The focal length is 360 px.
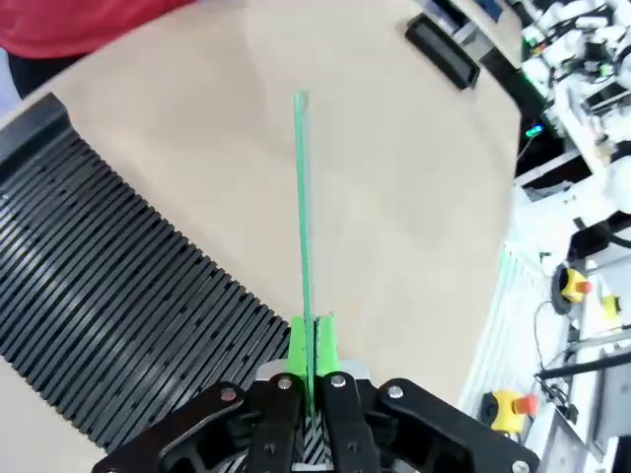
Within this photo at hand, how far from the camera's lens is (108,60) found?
0.313m

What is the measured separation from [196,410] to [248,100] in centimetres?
36.4

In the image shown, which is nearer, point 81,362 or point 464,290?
point 81,362

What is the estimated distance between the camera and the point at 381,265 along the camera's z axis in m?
0.397

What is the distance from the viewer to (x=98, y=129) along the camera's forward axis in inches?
11.32

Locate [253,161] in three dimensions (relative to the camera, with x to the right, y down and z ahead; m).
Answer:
(-0.064, -0.084, 0.361)

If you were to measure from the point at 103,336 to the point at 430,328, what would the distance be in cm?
34.4

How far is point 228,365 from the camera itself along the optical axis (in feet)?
0.868

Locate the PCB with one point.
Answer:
(302, 217)

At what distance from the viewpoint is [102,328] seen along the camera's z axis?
227 mm

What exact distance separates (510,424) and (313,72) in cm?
68.8

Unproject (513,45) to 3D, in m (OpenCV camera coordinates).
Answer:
(1.057, -1.047, 1.501)

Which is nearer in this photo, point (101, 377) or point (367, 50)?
point (101, 377)

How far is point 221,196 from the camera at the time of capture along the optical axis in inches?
13.03

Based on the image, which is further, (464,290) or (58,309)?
(464,290)

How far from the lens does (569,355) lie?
81.5 centimetres

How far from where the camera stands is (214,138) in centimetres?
34.7

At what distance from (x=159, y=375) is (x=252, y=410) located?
175 mm
